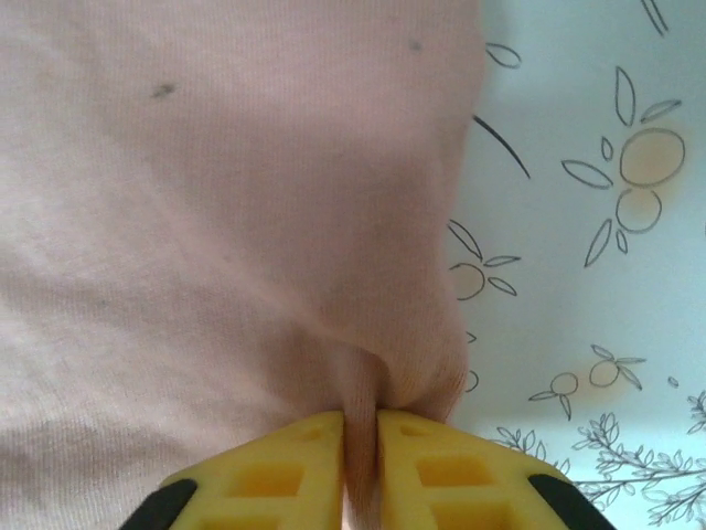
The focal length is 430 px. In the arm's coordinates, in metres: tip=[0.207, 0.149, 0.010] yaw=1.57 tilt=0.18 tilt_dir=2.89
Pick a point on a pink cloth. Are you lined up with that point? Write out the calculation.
Pink cloth: pixel (232, 171)
Spot straight below the gripper: (361, 428)
Offset right in the picture ≈ -0.023 m
Offset up in the picture ≈ 0.054 m
Picture right, in the arm's axes = (cos(yaw), sin(yaw)) = (cos(1.57), sin(1.57)) = (0.001, 1.000)
Picture up, in the arm's axes = (-sin(yaw), cos(yaw)) = (-1.000, 0.001)
Move = offset right × picture right + offset up × picture up = -0.023 × (0.001, 1.000) + 0.054 × (-1.000, 0.001) = (-0.054, -0.023) m
Goal = tip + move = (0.207, 0.149) + (-0.054, -0.023) = (0.153, 0.126) m
Distance to move = √((-0.054)² + (-0.023)²) = 0.059 m
Lined up (within 0.02 m)? 0.059 ≥ 0.02, so no
